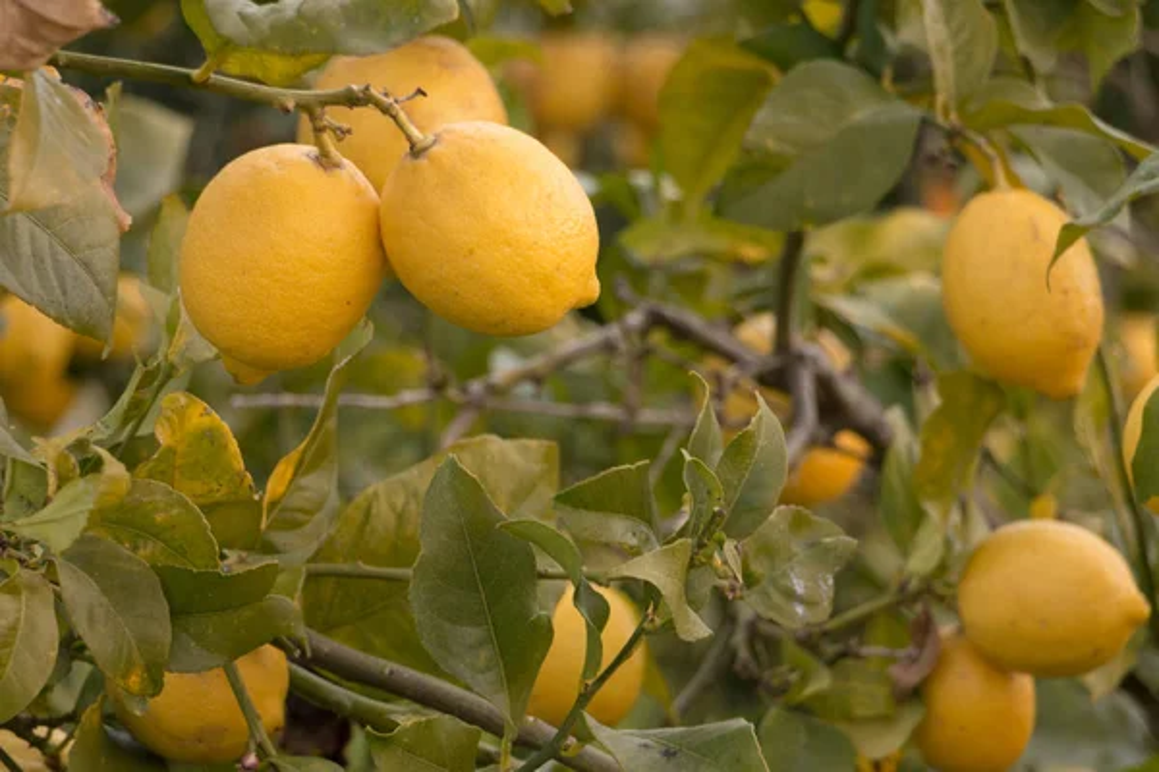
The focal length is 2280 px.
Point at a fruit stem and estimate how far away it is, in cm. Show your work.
Pixel: (250, 711)
Edge pixels: (226, 662), (271, 757)
Apparent span = sqrt((271 - 226)^2 + (757 - 662)^2) = 105 px
Actual span ≈ 3.6 cm
Depth = focal length * actual span / apparent span = 2280 * 3.6 / 105 = 78.2 cm
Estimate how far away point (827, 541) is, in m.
0.82
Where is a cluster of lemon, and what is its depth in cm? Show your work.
Pixel: (389, 222)
Edge pixels: (180, 276), (570, 172)
Apparent span = sqrt((570 - 180)^2 + (276 - 172)^2) = 404 px
Actual span ≈ 13.3 cm
Depth = focal length * actual span / apparent span = 2280 * 13.3 / 404 = 75.1 cm
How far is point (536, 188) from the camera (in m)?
0.75
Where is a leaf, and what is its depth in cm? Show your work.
Pixel: (478, 593)
Edge pixels: (443, 464), (512, 726)
Apparent span = sqrt((512 - 443)^2 + (726 - 464)^2) = 271 px
Actual span ≈ 9.2 cm
Depth = focal length * actual span / apparent span = 2280 * 9.2 / 271 = 77.4 cm
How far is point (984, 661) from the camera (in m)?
0.99
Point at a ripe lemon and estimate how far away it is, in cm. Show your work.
Pixel: (281, 259)
Edge pixels: (238, 379), (317, 151)
Apparent span = sqrt((317 - 238)^2 + (379 - 151)^2) = 241 px
Actual span ≈ 8.0 cm
Depth = focal length * actual span / apparent span = 2280 * 8.0 / 241 = 75.7 cm
